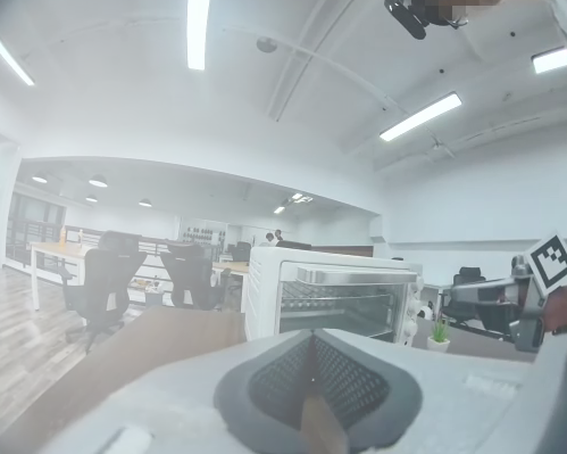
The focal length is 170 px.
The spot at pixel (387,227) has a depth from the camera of 308 cm.
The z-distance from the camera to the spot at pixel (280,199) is 427 cm.
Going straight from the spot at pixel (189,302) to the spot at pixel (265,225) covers 281 cm.
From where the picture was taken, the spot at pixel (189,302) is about 158 cm away.
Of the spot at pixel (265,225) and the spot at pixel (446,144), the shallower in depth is the spot at pixel (446,144).
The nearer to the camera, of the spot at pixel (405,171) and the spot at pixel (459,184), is the spot at pixel (459,184).
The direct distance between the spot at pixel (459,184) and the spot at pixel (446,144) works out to 66 cm.
